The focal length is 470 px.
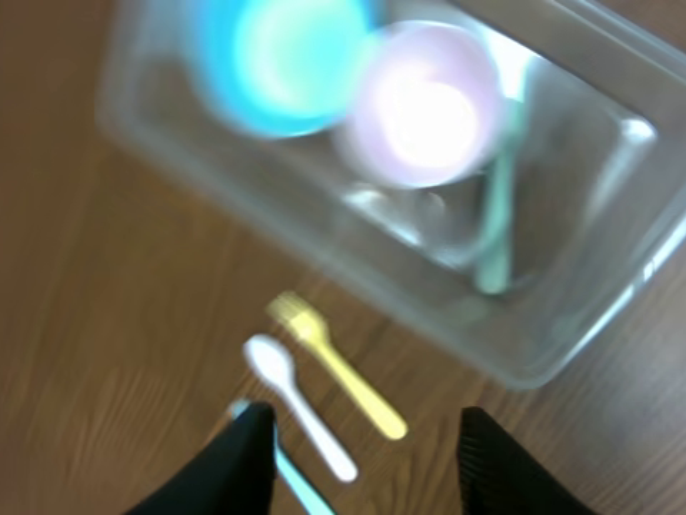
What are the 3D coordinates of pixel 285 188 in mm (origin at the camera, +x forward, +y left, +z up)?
(381, 46, 56)

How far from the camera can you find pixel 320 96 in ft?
1.10

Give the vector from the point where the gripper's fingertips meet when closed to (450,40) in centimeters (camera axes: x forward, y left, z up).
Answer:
(11.2, -4.4, 13.2)

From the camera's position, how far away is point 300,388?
1.386 feet

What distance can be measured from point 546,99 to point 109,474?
1.874 feet

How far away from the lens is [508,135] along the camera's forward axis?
1.051 ft

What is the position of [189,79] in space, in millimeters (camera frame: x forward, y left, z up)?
(383, 124, 144)

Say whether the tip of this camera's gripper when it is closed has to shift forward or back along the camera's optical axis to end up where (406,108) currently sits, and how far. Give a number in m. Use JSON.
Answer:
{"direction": "forward", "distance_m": 0.117}

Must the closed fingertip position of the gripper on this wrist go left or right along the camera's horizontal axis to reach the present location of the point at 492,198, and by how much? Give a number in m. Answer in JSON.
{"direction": "right", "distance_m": 0.105}

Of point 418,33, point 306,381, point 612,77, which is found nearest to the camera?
point 418,33

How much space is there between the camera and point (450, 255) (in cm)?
35.3

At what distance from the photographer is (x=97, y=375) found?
0.49m

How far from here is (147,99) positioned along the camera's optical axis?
39.9 centimetres

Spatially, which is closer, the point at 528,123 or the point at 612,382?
the point at 528,123

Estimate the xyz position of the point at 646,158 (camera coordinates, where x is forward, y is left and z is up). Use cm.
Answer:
(29.7, -20.4, 6.7)

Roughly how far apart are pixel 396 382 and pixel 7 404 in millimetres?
458

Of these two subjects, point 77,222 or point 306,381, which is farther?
point 77,222

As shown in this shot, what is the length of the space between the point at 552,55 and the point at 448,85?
143mm

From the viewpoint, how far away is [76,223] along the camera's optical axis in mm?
454

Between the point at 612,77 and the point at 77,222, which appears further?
the point at 77,222

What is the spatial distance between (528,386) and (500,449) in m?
0.32

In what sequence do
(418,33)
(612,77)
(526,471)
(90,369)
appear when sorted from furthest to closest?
(90,369), (612,77), (418,33), (526,471)

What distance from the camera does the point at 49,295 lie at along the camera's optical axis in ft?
1.60

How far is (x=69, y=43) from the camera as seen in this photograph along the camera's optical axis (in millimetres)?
409

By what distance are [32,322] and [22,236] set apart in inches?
3.65

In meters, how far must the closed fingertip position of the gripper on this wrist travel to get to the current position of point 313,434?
0.35

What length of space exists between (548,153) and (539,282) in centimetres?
9.4
